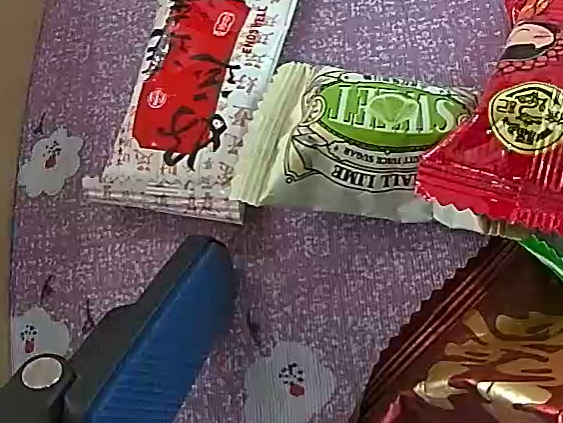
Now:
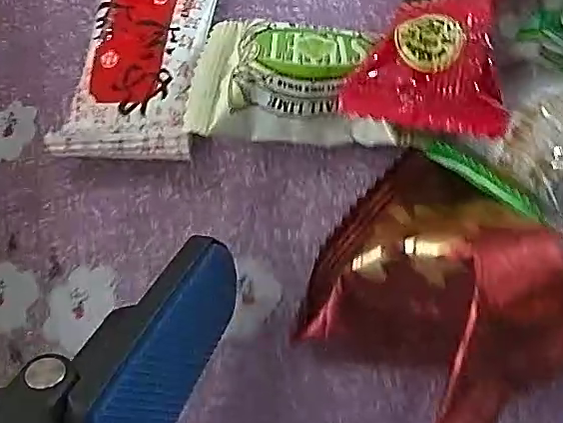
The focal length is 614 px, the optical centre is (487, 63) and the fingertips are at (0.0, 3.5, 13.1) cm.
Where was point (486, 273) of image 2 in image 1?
out of view
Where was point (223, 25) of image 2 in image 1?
[289, 67]
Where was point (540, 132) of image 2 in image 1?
out of view
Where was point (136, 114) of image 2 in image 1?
[183, 166]
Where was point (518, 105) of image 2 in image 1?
out of view
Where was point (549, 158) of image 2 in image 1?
out of view
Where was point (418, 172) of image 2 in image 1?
[510, 264]
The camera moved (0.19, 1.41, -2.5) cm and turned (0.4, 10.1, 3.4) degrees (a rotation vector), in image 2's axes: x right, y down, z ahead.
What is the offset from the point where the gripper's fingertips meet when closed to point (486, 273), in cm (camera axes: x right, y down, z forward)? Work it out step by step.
Match in image 1: out of view, so can't triangulate
Depth ≈ 9.1 cm
Right of the camera = (x − centre x) × depth ÷ focal length = (486 − 487) × 9.1 ÷ 614 = 0.0 cm
Down from the camera = (y − centre y) × depth ÷ focal length = (273 − 63) × 9.1 ÷ 614 = 3.1 cm
From the fingertips = (right, down, depth) − fingertips = (0.0, 3.1, 9.1) − (0.0, 3.5, 13.1) = (0.0, -0.4, -4.0) cm
Is that point where the fingertips would close? maybe
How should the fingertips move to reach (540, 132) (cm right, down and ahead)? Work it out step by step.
Match in image 1: out of view, so can't triangulate
Depth ≈ 12.2 cm
Right of the camera = (x − centre x) × depth ÷ focal length = (540 − 487) × 12.2 ÷ 614 = 1.1 cm
Down from the camera = (y − centre y) × depth ÷ focal length = (132 − 63) × 12.2 ÷ 614 = 1.4 cm
From the fingertips = (right, down, depth) − fingertips = (1.1, 1.4, 12.2) − (0.0, 3.5, 13.1) = (1.1, -2.1, -0.9) cm
Is that point where the fingertips would close? no
